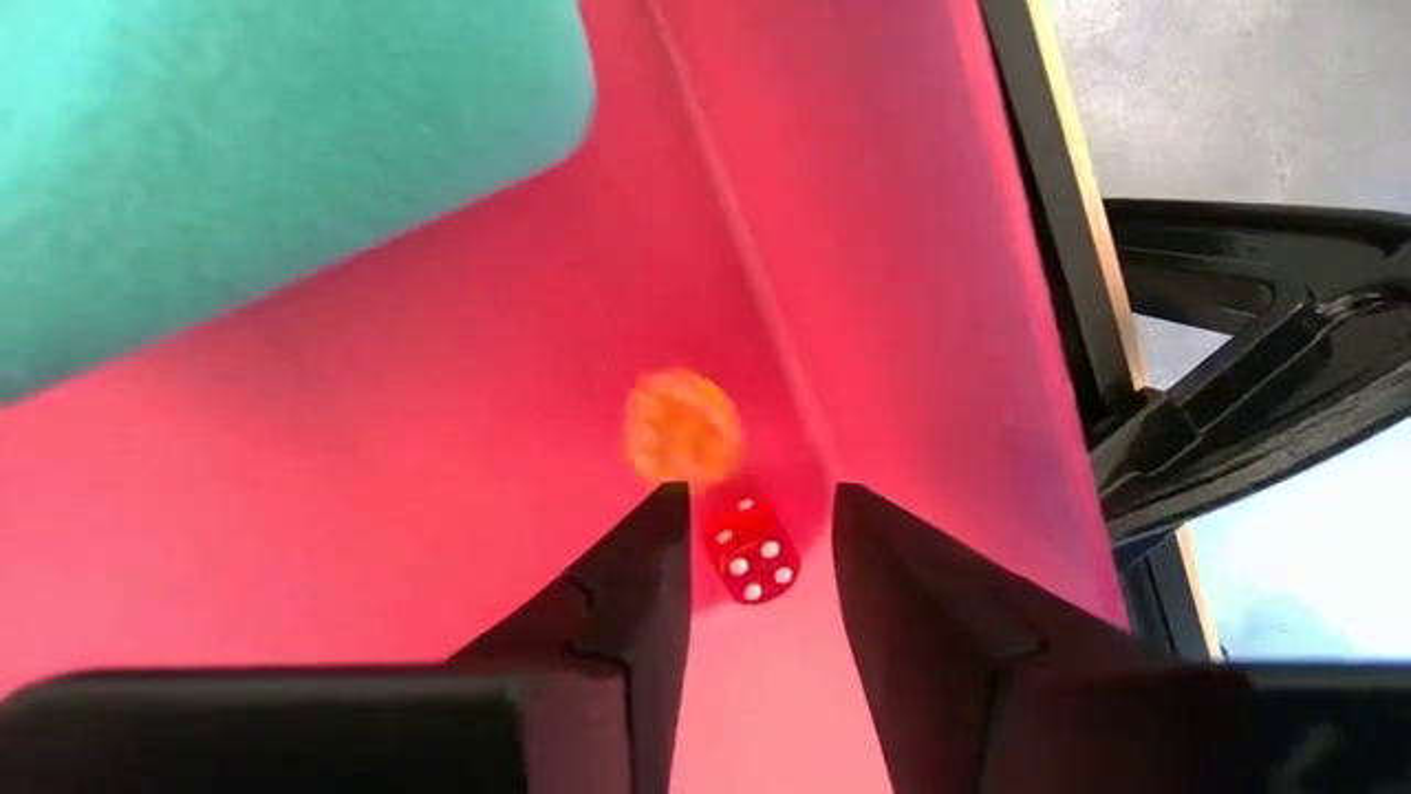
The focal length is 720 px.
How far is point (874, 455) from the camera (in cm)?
12.2
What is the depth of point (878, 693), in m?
0.088
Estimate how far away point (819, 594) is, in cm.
13.1
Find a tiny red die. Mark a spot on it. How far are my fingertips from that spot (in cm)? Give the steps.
Where the fingertips would meet: at (771, 515), depth ≈ 10.9 cm
Tiny red die: at (750, 550), depth ≈ 12.2 cm
Ahead = object depth - fingertip depth = 12.2 - 10.9 = 1.3 cm
Right of the fingertips ≈ -0.2 cm
Down from the fingertips ≈ 0.8 cm
Straight-line distance = sqrt(ahead^2 + right^2 + down^2) = sqrt(1.3^2 + (-0.2)^2 + 0.8^2) = 1.5 cm
